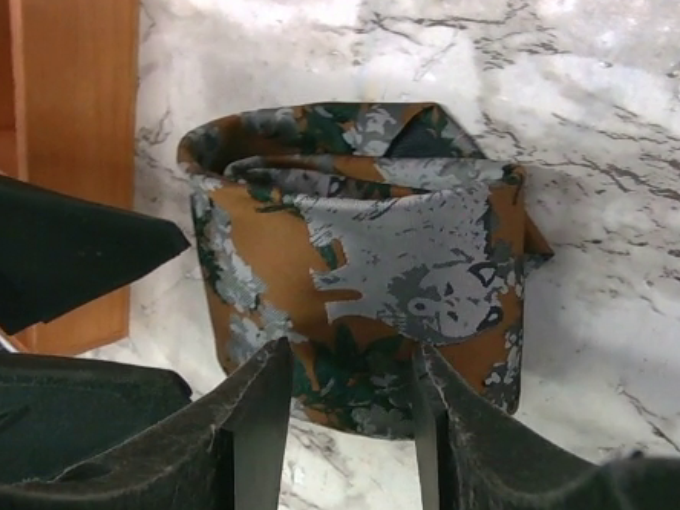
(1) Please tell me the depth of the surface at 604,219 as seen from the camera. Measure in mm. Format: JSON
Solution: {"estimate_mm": 153}
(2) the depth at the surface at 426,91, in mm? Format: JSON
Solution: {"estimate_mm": 179}
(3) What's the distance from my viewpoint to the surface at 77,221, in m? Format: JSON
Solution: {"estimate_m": 0.216}
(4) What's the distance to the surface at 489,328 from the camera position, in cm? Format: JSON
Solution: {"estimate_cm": 14.5}
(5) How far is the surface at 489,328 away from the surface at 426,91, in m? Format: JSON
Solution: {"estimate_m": 0.076}
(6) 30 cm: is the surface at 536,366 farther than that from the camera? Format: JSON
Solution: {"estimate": false}
